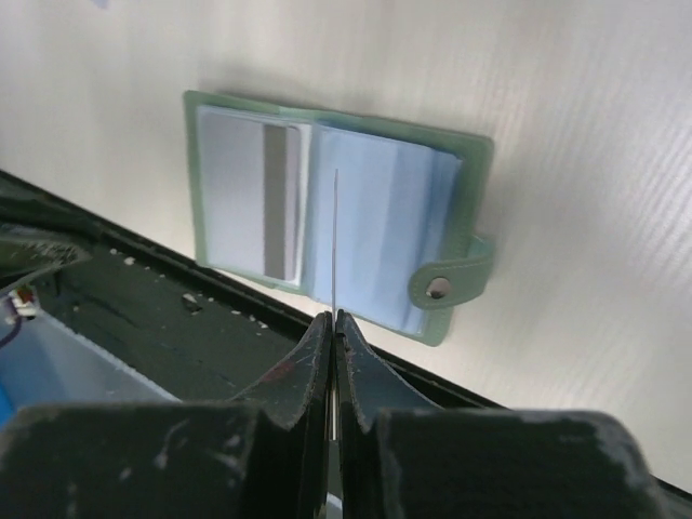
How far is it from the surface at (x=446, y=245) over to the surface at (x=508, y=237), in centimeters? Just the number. 2.7
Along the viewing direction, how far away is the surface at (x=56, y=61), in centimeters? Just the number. 28.2
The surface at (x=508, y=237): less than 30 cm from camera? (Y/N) Y
